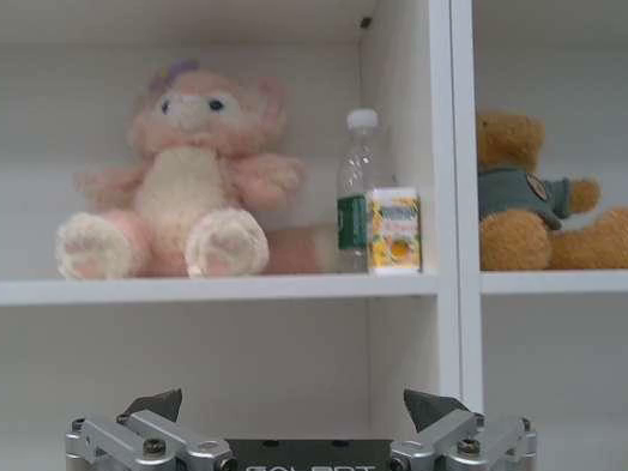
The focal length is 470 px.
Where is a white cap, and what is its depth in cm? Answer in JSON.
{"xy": [361, 119], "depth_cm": 49.7}
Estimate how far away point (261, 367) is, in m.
0.627
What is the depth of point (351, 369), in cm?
63.4
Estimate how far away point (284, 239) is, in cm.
57.6
